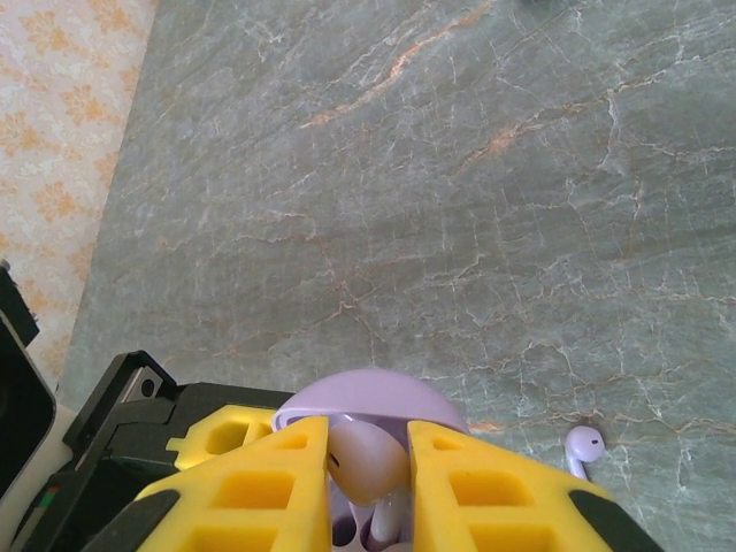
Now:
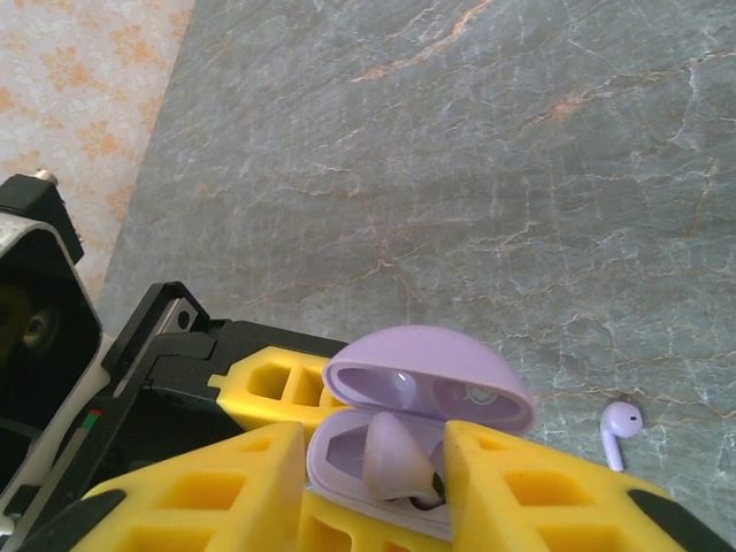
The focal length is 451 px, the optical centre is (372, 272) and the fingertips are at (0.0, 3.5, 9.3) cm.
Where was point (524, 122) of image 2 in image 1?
[465, 157]
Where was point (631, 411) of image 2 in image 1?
[593, 434]
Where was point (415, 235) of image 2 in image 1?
[373, 274]
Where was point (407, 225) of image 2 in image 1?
[364, 266]
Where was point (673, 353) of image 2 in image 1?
[625, 373]
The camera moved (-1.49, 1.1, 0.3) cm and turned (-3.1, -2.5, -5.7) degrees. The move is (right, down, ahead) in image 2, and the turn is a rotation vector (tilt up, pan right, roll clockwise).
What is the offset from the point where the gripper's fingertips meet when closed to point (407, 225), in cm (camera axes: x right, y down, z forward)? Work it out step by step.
Same point in image 1: (364, 266)
Lens distortion: small
Corrected for the turn = (364, 266) rotated by (3.1, 2.5, 5.7) degrees = (386, 242)
Shift in x = 386 - 407 = -21 px
Pixels from centre = 386 - 372 = 14 px
Depth = (focal length * move right - pixels from centre * move ahead) / shift = (451 * (-1.49) - 14 * 0.3) / (-21) = (-671.99 - 4.2) / (-21) = -676.19 / (-21) = 32.2 cm
Right of the camera = (x - centre x) * depth / focal length = (407 - 372) * 32.2 / 451 = 2.5 cm
Down from the camera = (y - centre y) * depth / focal length = (225 - 272) * 32.2 / 451 = -3.4 cm
From the fingertips = (right, down, depth) - fingertips = (2.5, -3.4, 32.2) - (0.0, 3.5, 9.3) = (2.5, -6.9, 22.9) cm
Between the fingers? no
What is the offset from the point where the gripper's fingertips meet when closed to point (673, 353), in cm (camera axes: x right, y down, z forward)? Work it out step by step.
Same point in image 1: (625, 373)
Lens distortion: small
Corrected for the turn = (625, 373) rotated by (3.1, 2.5, 5.7) degrees = (638, 376)
Shift in x = 638 - 673 = -35 px
Pixels from centre = 638 - 372 = 266 px
Depth = (focal length * move right - pixels from centre * move ahead) / shift = (451 * (-1.49) - 266 * 0.3) / (-35) = (-671.99 - 79.8) / (-35) = -751.79 / (-35) = 21.5 cm
Right of the camera ~ 14.5 cm
Down from the camera ~ 3.9 cm
From the fingertips = (right, down, depth) - fingertips = (14.5, 3.9, 21.5) - (0.0, 3.5, 9.3) = (14.5, 0.4, 12.2) cm
Between the fingers? no
